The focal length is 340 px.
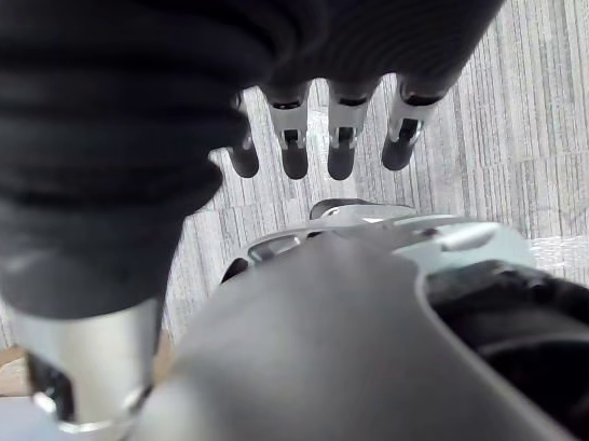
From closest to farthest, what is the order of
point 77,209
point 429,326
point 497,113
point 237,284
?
point 77,209 → point 429,326 → point 237,284 → point 497,113

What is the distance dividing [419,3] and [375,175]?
609 mm

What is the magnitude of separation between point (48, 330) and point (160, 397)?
25 millimetres

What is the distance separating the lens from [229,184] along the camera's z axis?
2.360 feet

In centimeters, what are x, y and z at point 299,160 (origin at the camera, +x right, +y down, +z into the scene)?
(0.2, -3.1, 17.8)

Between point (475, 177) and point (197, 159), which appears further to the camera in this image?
point (475, 177)

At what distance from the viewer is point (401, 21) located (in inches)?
2.83

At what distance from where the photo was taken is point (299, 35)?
6.6cm

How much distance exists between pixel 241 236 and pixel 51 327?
0.668m

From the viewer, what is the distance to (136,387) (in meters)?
0.069

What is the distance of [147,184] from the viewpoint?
5.7cm

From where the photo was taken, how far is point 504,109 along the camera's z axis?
0.610 m

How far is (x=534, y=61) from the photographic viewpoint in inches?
23.48

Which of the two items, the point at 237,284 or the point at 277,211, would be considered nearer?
the point at 237,284

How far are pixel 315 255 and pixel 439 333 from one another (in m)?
0.067

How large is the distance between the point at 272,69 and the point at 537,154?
0.685 m

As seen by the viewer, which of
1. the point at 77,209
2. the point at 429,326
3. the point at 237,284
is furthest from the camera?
the point at 237,284

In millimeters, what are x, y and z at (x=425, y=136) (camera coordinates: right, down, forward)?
(240, -153, 638)

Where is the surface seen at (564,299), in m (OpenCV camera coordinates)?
(0.055, 0.016, 0.071)

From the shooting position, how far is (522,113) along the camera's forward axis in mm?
605

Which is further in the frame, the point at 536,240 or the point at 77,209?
the point at 536,240

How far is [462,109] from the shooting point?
0.623 m

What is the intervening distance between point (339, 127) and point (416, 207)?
21.09 inches
